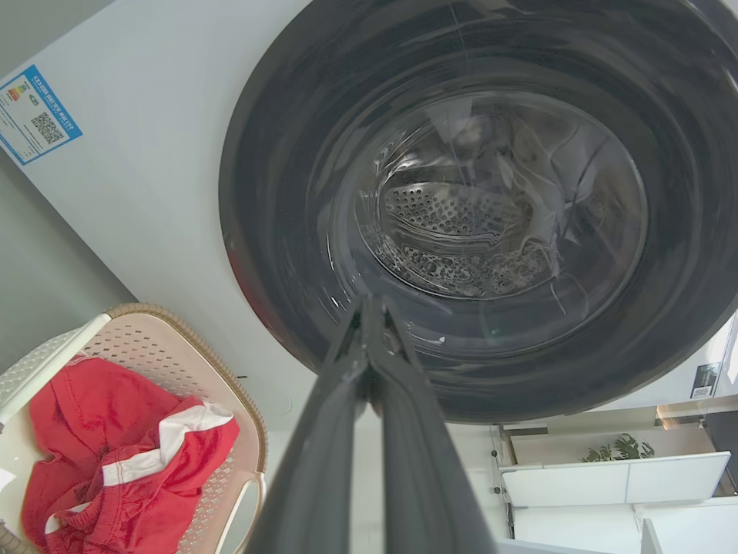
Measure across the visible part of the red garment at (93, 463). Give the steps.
Actual span ~ 18.8 cm
Opposite edges: (36, 440), (195, 505)
Span in the image = sqrt((195 - 36)**2 + (505 - 440)**2) = 172 px
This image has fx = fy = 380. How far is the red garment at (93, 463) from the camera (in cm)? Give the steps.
Distance from the camera = focal length * actual span / span in the image = 380 * 18.8 / 172 = 41.5 cm
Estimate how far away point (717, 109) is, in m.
0.26
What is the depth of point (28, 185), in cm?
41.9
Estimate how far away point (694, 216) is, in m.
0.31
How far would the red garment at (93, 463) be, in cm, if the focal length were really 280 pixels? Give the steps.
Distance from the camera = focal length * actual span / span in the image = 280 * 18.8 / 172 = 30.6 cm
